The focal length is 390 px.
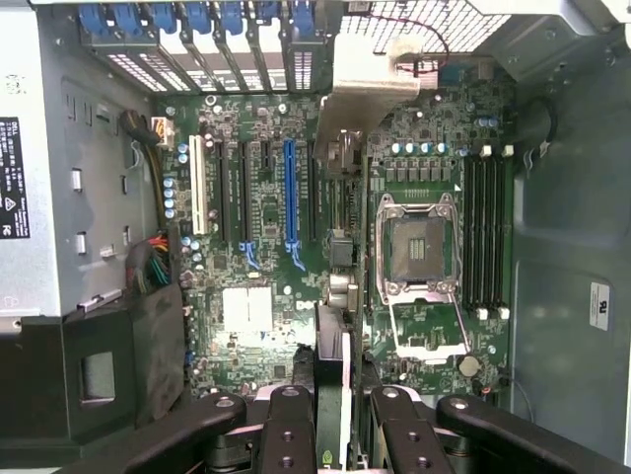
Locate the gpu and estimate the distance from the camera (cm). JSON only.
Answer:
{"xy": [335, 346], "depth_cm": 13.2}

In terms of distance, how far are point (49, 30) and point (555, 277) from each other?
1.237 ft

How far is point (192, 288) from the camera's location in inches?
14.18

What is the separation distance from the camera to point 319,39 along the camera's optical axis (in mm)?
239

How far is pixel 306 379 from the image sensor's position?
0.122 meters

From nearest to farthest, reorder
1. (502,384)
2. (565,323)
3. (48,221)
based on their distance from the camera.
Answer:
(48,221), (565,323), (502,384)

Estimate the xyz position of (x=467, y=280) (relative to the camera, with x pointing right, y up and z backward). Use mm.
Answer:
(144, -37, -363)

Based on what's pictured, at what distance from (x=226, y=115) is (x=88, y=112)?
125mm

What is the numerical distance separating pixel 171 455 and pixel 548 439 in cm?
8.1

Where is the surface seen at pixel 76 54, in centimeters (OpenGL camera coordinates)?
(-14.5, 11.3, -23.3)

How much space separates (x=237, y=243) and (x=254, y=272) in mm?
31

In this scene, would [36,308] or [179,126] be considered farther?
[179,126]

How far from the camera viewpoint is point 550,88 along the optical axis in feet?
0.980

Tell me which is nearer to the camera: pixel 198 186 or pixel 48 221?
pixel 48 221

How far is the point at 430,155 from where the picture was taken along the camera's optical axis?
355mm

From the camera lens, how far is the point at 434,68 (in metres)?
0.320

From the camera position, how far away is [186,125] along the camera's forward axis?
34.7cm

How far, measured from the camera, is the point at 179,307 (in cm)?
33.4
